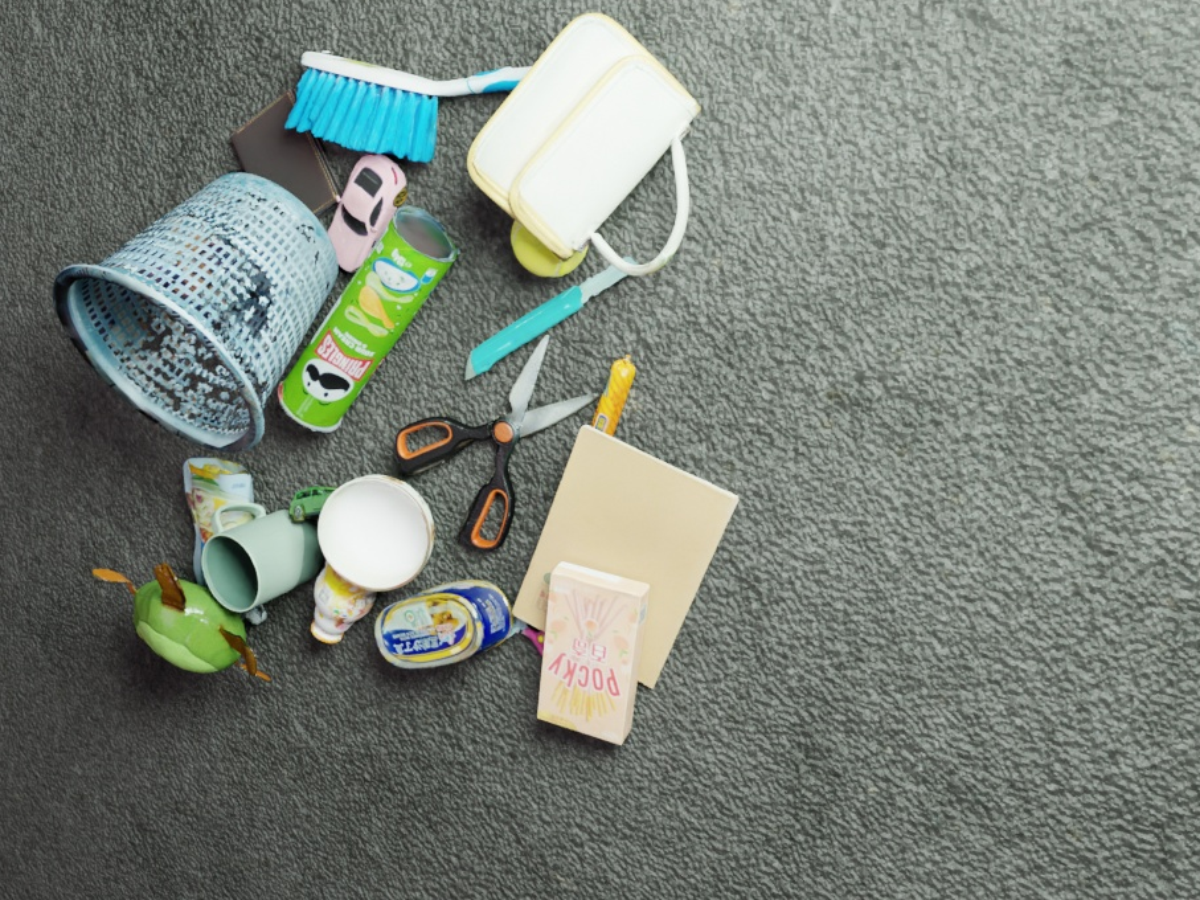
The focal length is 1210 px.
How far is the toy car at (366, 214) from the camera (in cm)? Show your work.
Edges: (399, 165), (338, 263)
Physical size across the view ≈ 10.9 cm
Size in pixels = √((399 − 338)² + (263 − 165)²) = 115 px
Depth = focal length × physical size / size in pixels = 1210 × 10.9 / 115 = 114.7 cm
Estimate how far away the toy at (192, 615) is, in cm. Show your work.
Edges: (93, 570), (269, 678)
Physical size across the view ≈ 22.3 cm
Size in pixels = √((269 − 93)² + (678 − 570)²) = 206 px
Depth = focal length × physical size / size in pixels = 1210 × 22.3 / 206 = 131.0 cm
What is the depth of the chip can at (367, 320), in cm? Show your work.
Edges: (437, 220), (297, 423)
Physical size across the view ≈ 23.3 cm
Size in pixels = √((437 − 297)² + (423 − 220)²) = 247 px
Depth = focal length × physical size / size in pixels = 1210 × 23.3 / 247 = 114.1 cm
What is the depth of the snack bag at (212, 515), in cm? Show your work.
Edges: (232, 461), (250, 623)
Physical size across the view ≈ 18.2 cm
Size in pixels = √((250 − 232)² + (623 − 461)²) = 163 px
Depth = focal length × physical size / size in pixels = 1210 × 18.2 / 163 = 135.1 cm
